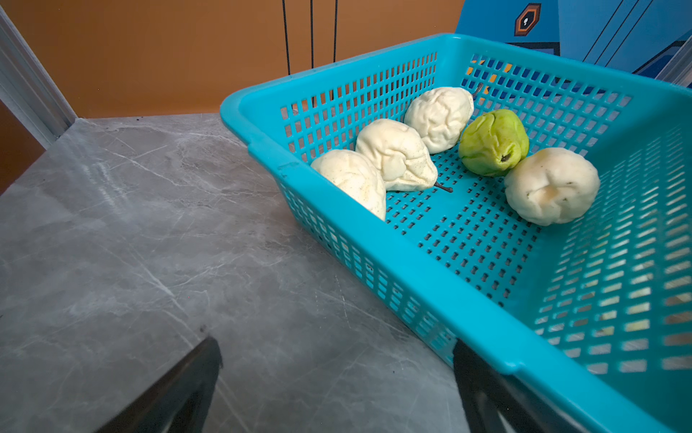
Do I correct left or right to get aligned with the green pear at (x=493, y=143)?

Right, no doubt.

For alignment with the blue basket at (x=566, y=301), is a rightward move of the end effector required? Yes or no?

Yes

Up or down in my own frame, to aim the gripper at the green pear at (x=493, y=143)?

To aim directly at the green pear at (x=493, y=143), the end effector must shift, in its own frame, up.

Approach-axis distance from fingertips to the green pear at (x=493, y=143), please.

17.9 cm ahead.

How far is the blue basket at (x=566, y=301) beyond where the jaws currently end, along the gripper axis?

5.3 cm more.

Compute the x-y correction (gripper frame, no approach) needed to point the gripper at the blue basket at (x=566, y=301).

Go 14.8 cm to the right and 3.1 cm down.

